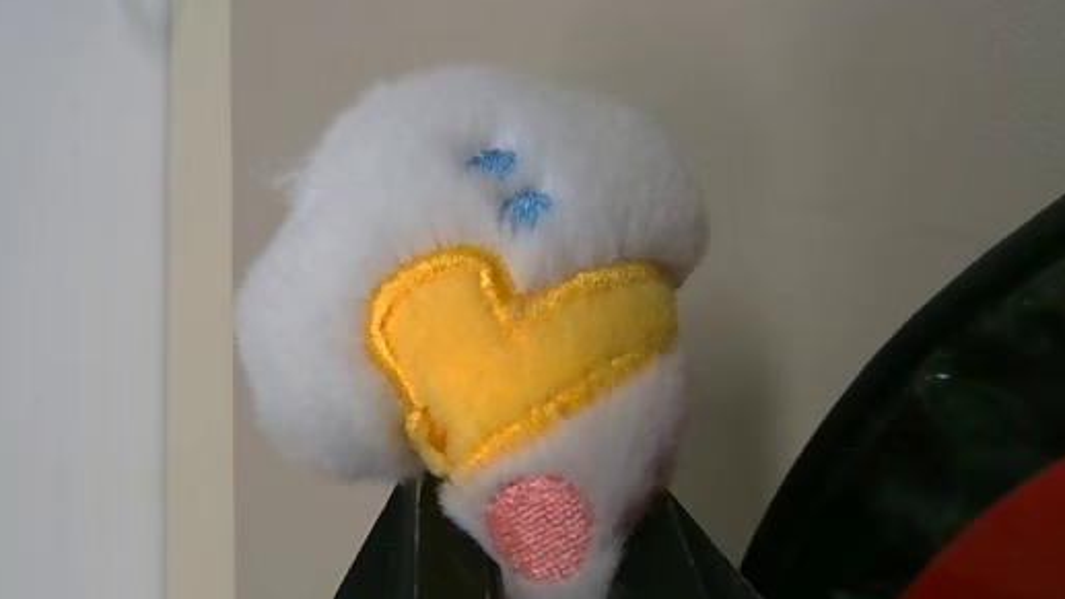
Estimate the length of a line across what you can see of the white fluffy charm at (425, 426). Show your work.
Physical size ≈ 4.0 cm
Opposite edges: (242, 361), (644, 504)
Size in the image = √((644 − 242)² + (504 − 361)²) = 427 px
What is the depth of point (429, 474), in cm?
7.5
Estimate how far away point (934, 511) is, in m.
0.100
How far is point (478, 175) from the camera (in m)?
0.072
